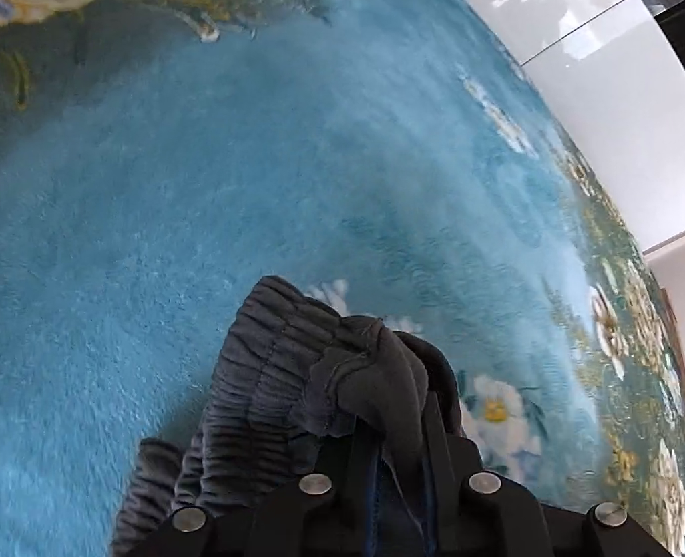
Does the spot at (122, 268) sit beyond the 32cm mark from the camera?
no
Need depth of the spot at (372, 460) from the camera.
8.4cm
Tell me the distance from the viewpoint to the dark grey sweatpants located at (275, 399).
11.2cm
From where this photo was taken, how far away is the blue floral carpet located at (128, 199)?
17.9cm
